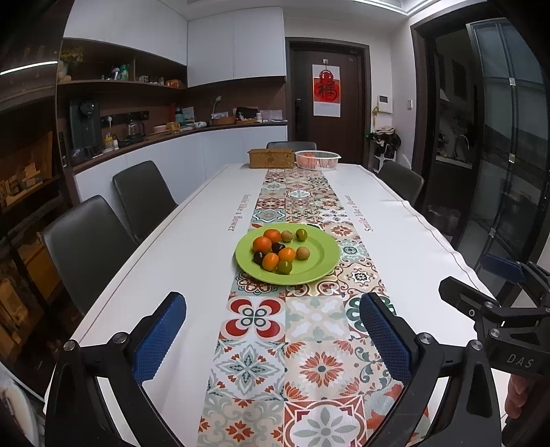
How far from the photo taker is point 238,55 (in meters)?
1.50

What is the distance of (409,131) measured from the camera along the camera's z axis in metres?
1.61

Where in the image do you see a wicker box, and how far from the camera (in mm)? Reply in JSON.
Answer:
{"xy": [272, 158], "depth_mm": 1127}

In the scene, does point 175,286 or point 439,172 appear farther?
point 439,172

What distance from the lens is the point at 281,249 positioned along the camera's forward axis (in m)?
0.44

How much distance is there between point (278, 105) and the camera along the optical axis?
6.550 feet

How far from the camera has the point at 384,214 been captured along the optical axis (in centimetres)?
62.7

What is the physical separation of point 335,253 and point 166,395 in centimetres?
39.7

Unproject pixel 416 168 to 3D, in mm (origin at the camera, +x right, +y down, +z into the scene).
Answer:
(1405, -633, 1642)

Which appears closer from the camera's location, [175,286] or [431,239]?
[175,286]

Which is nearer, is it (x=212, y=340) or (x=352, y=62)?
(x=212, y=340)

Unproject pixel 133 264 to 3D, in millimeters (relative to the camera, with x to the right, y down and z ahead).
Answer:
(-338, 75, 432)

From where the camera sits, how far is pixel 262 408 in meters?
0.19

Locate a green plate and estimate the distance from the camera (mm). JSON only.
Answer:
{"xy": [320, 254], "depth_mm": 441}

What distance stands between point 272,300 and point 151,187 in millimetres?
1076

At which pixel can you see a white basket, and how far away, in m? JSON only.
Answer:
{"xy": [318, 160], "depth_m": 1.047}

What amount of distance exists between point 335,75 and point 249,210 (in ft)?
7.65

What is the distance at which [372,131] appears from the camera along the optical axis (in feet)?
6.73

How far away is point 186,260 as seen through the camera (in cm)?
44.8

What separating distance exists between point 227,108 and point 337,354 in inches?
96.04
